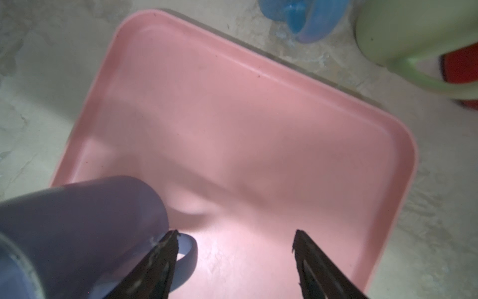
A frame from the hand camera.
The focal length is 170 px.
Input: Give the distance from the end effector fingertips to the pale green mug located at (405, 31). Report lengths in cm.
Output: Approximately 16.2cm.
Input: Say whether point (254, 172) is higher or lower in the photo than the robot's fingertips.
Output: Higher.
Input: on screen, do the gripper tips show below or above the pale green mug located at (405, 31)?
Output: Below.
